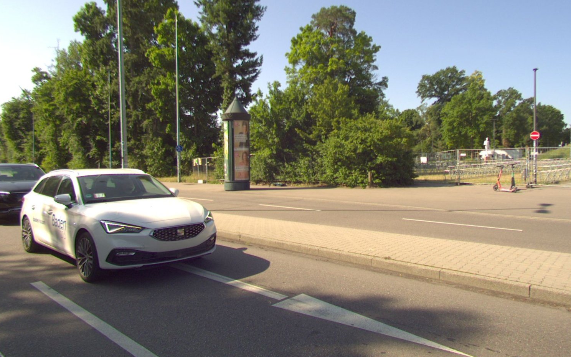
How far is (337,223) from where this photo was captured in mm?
10053

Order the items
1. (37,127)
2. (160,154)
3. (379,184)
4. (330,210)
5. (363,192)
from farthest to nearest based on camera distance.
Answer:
(37,127) > (160,154) > (379,184) > (363,192) > (330,210)

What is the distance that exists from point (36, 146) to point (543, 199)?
76.9m

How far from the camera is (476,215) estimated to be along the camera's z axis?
12058 mm

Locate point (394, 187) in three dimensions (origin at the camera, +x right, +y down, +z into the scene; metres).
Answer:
(6.21, 0.49, 21.66)

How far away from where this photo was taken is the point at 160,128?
40.2 metres

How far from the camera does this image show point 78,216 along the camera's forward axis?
5.11 m

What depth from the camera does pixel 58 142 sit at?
63.1m

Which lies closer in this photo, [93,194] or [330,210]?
[93,194]

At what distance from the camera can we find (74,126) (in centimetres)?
4710

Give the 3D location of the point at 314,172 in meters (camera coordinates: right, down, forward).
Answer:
(1.84, -0.37, 24.35)

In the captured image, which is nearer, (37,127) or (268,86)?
(268,86)

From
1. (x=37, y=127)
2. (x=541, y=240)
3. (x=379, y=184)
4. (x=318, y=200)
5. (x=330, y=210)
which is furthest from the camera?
(x=37, y=127)

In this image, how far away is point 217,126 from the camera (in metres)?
39.6

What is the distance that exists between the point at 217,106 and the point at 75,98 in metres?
19.1

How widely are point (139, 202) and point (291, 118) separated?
2072 centimetres

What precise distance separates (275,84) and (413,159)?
10394 mm

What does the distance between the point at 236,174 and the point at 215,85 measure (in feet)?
63.7

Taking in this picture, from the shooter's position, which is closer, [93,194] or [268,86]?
[93,194]

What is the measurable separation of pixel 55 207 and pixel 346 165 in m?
17.9

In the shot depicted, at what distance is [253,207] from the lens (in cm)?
1412

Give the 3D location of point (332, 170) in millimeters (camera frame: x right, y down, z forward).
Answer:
(2865, -502, 23128)

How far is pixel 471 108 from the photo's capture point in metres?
71.8
